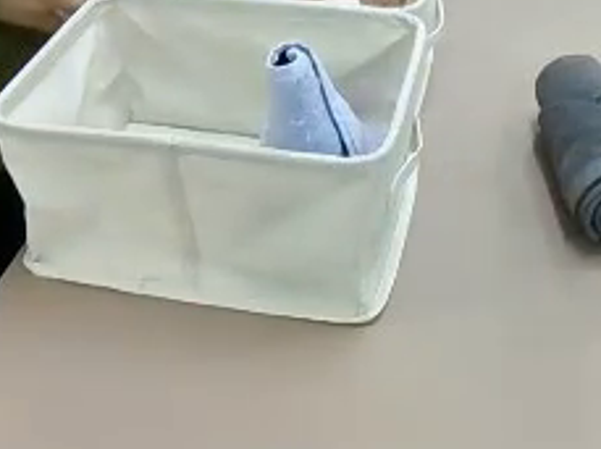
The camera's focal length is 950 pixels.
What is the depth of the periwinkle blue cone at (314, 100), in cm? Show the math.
Actual span ≈ 6.5 cm
Endpoints: (314, 51), (314, 153)
Span in the image = 153 - 51 = 102 px
Distance = focal length * actual span / span in the image = 950 * 6.5 / 102 = 60.5 cm
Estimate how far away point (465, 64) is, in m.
0.957
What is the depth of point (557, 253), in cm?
73.6
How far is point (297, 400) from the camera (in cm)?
61.5
